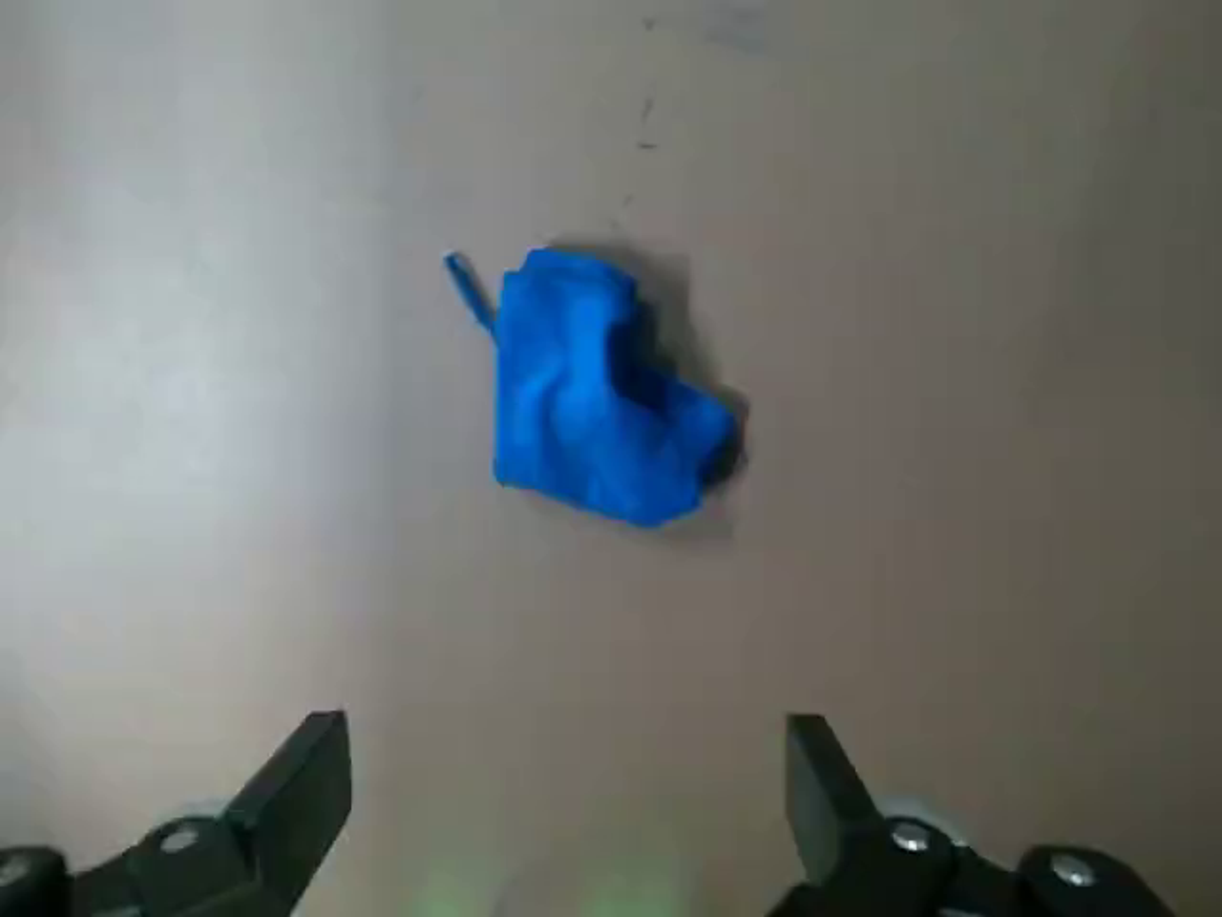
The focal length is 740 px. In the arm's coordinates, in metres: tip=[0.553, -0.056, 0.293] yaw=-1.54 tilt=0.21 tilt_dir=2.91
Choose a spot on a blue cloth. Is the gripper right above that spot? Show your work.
Blue cloth: pixel (594, 409)
Spot straight below the gripper: (624, 421)
Gap right in the picture: about -0.015 m
Gap up in the picture: about 0.006 m
Picture right, in the arm's axes = (cos(yaw), sin(yaw)) = (cos(-1.54), sin(-1.54)) = (0.031, -1.000)
Picture up, in the arm's axes = (-sin(yaw), cos(yaw)) = (1.000, 0.031)
Move = gap right * picture right + gap up * picture up = -0.015 * (0.031, -1.000) + 0.006 * (1.000, 0.031) = (0.006, 0.015) m
Target = tip + move = (0.553, -0.056) + (0.006, 0.015) = (0.559, -0.041) m
Distance to move = sqrt(0.006^2 + 0.015^2) = 0.016 m
Lined up (within 0.02 m)? 0.016 < 0.02, so yes
